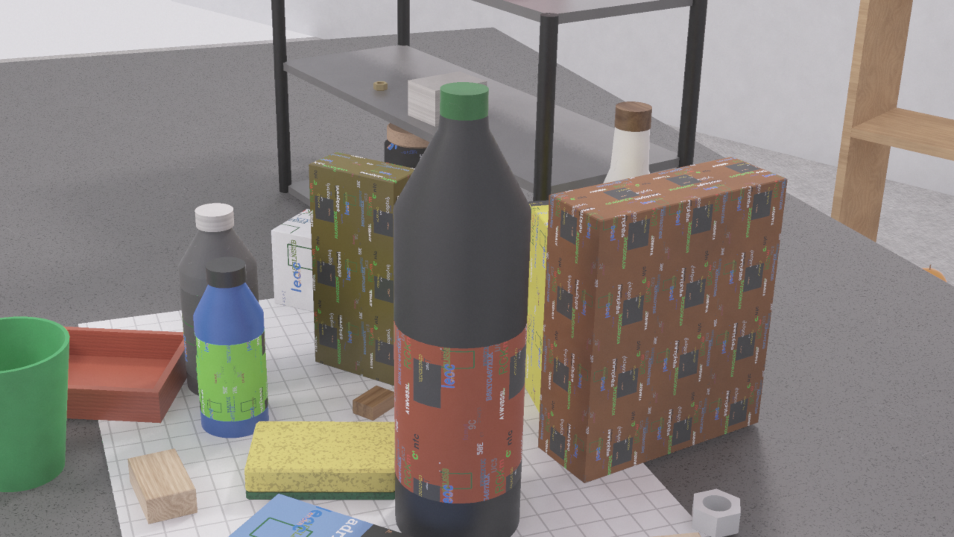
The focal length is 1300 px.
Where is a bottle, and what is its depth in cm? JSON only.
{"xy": [230, 352], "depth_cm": 98.1}
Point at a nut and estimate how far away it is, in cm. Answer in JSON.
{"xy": [715, 513], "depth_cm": 89.8}
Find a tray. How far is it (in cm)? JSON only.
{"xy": [125, 370], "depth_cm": 110.3}
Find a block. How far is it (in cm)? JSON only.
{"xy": [373, 403], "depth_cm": 104.1}
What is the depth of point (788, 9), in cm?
402.9
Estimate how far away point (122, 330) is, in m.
1.117
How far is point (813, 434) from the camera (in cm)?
103.9
